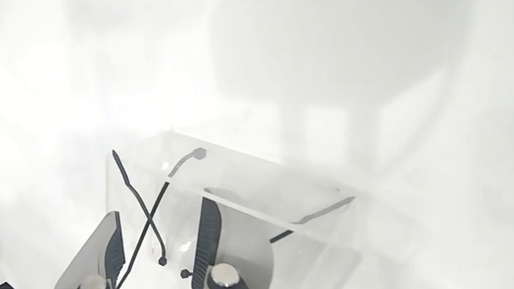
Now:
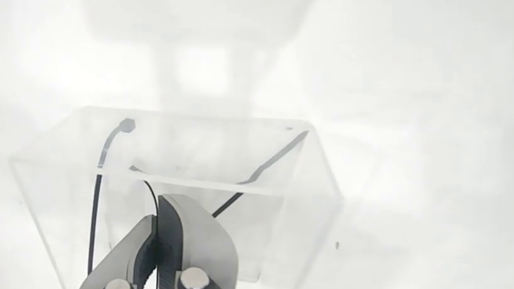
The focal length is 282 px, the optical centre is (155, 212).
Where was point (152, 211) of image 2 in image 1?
hidden
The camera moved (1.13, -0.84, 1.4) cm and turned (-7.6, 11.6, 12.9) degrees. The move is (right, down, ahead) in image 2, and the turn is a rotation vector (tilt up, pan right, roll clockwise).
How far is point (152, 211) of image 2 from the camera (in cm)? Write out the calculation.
Same point in image 1: hidden, so can't triangulate
Depth ≈ 13.5 cm
